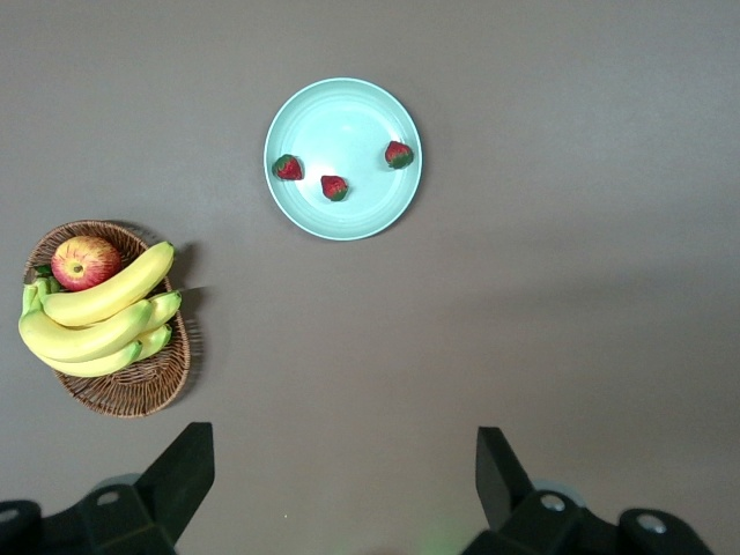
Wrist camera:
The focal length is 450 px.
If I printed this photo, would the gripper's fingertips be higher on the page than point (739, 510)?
yes
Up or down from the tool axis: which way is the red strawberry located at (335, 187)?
up
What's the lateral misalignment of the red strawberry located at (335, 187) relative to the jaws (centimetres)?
left 3.8 cm
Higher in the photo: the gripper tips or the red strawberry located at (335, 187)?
the red strawberry located at (335, 187)
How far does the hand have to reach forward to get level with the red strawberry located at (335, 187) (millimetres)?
roughly 410 mm
